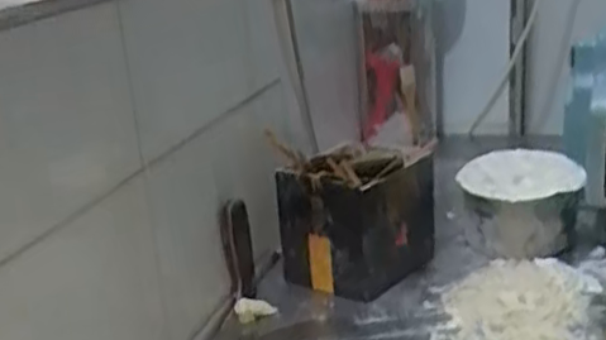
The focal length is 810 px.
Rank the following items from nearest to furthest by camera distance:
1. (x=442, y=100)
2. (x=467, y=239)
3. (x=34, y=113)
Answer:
(x=34, y=113), (x=467, y=239), (x=442, y=100)

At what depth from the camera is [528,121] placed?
148.3cm

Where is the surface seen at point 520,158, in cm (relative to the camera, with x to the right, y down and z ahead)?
(27.4, -1.4, 101.9)

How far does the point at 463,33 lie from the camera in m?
1.355

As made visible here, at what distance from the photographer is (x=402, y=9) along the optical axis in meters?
1.254

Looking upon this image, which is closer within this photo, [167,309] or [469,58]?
[167,309]

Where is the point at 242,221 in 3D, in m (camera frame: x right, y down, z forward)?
(-0.063, 0.054, 0.846)

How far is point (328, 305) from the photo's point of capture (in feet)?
2.887

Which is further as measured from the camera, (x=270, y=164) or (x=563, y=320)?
(x=270, y=164)

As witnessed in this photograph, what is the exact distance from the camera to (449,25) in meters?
1.330

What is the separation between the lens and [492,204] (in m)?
0.956

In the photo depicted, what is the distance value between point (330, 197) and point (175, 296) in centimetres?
20.6

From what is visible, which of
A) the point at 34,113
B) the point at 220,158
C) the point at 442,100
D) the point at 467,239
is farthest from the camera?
the point at 442,100

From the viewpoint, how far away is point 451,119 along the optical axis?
139.3 centimetres

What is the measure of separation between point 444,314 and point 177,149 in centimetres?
32.0

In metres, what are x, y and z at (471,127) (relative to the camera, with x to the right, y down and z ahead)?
(0.294, -0.075, 1.418)

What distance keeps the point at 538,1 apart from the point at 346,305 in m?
0.770

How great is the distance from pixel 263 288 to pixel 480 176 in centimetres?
29.1

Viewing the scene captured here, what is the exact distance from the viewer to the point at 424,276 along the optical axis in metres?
0.934

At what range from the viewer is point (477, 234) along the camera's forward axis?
96.4cm

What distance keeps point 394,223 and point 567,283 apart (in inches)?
7.73

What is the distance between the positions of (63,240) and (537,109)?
1.074 m

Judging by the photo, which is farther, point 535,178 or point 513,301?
point 535,178
